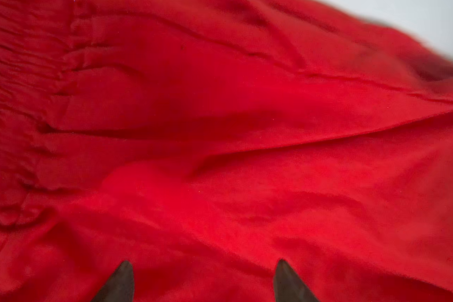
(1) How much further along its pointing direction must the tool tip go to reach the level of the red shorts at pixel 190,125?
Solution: 9.1 cm
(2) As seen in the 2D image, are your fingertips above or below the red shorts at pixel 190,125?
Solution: below
